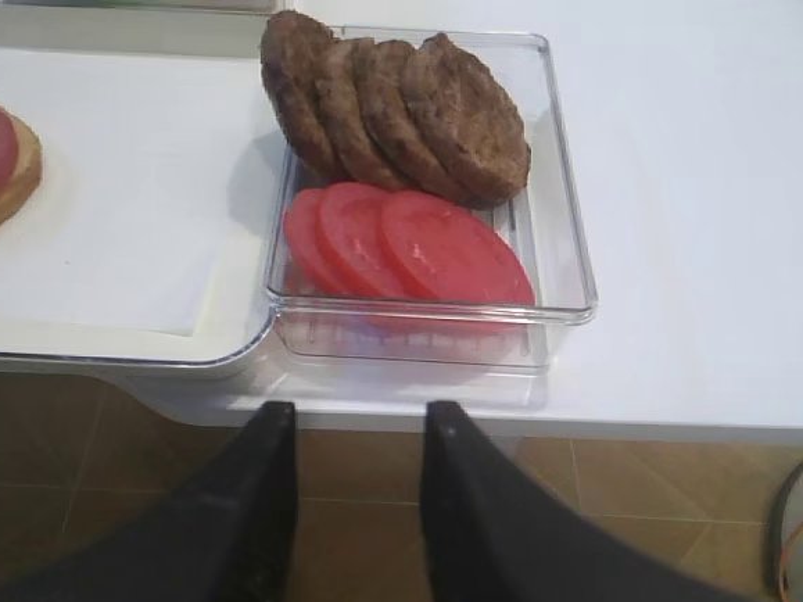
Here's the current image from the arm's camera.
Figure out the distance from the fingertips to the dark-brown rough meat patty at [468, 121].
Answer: 25.8 cm
